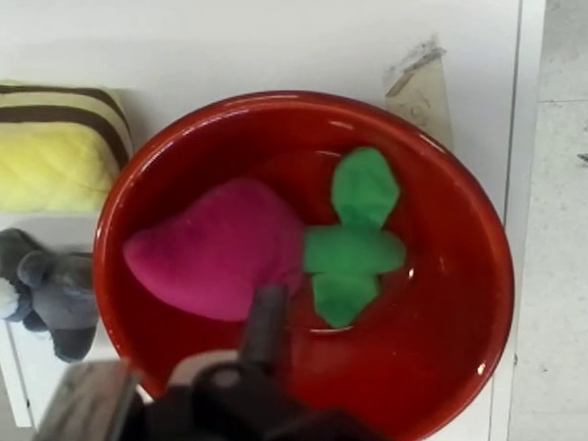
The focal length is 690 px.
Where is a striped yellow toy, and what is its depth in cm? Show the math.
Pixel: (14, 147)
Endpoints: (9, 210), (15, 83)
Size in pixels = √((15 − 9)² + (210 − 83)²) = 127 px
Physical size ≈ 4.8 cm
Depth = focal length × physical size / size in pixels = 690 × 4.8 / 127 = 26.1 cm
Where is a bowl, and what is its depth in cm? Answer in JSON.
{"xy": [401, 367], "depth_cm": 29.3}
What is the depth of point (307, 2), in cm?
26.5
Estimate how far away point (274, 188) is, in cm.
29.3
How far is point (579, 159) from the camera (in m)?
1.11
